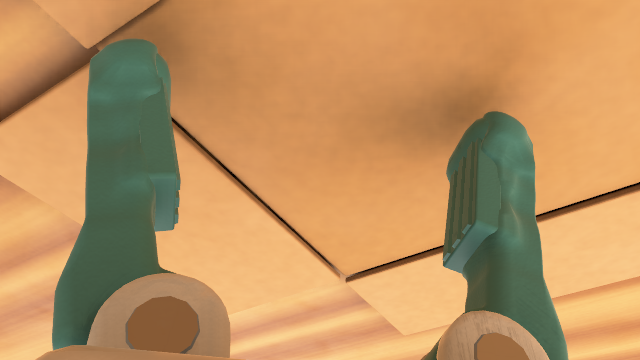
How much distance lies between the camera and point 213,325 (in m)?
0.066

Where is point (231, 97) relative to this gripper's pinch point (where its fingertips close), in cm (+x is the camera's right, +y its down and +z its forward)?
(-2.4, -0.5, 0.9)

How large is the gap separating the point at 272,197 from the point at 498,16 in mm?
88

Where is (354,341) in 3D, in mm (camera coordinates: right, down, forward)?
(18, 86, 256)

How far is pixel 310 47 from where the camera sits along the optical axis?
12.0cm

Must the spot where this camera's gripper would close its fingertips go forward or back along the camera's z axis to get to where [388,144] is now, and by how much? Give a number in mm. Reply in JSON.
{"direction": "forward", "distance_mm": 23}

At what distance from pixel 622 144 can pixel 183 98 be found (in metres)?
0.130

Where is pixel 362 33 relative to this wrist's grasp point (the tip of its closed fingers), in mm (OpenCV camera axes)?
(10, -18, -5)

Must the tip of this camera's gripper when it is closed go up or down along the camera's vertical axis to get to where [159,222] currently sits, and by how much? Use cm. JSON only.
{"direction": "down", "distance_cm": 2.5}

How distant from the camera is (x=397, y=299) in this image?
210 millimetres

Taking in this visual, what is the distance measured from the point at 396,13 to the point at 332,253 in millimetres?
102

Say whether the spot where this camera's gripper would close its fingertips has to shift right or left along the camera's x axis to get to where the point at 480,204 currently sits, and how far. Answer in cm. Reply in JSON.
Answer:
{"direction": "right", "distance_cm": 3.3}

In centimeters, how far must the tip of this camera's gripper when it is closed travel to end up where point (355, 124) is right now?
2.0

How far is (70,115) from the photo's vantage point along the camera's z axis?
0.132 metres

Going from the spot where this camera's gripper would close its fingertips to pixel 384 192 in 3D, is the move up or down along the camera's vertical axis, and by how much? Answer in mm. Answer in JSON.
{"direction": "down", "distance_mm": 22}

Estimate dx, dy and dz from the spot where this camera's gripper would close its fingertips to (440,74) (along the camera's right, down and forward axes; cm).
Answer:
(3.1, -1.0, 0.4)

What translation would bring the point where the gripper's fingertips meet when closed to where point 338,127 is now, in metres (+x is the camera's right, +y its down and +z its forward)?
(0.005, 0.002, 0.018)

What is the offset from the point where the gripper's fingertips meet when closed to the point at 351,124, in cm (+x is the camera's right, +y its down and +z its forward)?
(0.9, 0.1, 1.7)

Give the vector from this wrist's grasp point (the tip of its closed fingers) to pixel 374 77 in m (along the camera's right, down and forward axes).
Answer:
(0.014, -0.010, 0.005)

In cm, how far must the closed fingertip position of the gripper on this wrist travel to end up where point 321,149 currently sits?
2.5
